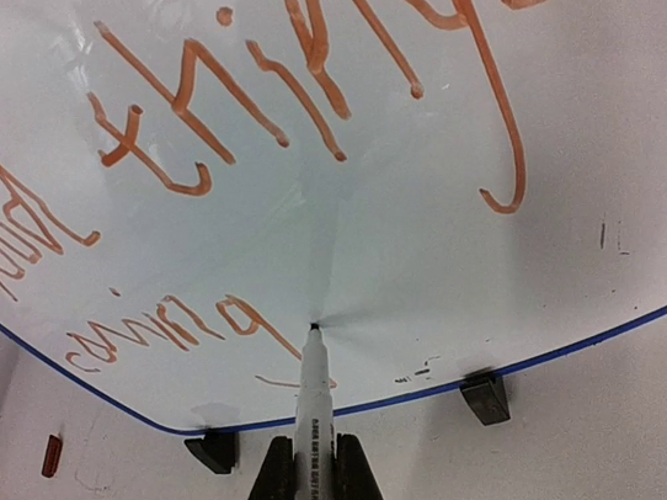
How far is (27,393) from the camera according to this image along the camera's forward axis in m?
0.384

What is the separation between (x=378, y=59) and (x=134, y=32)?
0.178 feet

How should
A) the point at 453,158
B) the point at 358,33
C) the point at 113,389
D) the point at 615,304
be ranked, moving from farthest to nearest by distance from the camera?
1. the point at 113,389
2. the point at 615,304
3. the point at 453,158
4. the point at 358,33

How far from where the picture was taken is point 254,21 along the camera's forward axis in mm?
78

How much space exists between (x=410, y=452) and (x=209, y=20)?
0.196 metres

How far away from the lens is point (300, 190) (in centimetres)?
10.9

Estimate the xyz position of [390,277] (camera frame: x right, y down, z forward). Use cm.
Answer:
(1.8, 0.9, 13.1)

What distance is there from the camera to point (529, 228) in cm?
11.6

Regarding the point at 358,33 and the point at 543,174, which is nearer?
the point at 358,33

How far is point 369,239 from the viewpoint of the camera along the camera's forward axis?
12.1cm

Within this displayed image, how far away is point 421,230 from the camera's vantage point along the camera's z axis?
0.118m

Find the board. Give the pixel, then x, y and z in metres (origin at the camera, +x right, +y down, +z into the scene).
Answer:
(425, 249), at (0.027, 0.000, 0.123)

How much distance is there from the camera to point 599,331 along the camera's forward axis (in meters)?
0.155

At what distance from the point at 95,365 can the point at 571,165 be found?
0.212 metres

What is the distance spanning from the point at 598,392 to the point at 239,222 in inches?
6.65

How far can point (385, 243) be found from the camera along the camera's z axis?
12.1 cm

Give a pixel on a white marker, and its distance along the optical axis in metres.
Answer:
(313, 421), 0.101 metres

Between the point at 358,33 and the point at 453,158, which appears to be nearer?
the point at 358,33

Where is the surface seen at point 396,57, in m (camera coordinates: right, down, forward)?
(0.014, -0.041, 0.083)
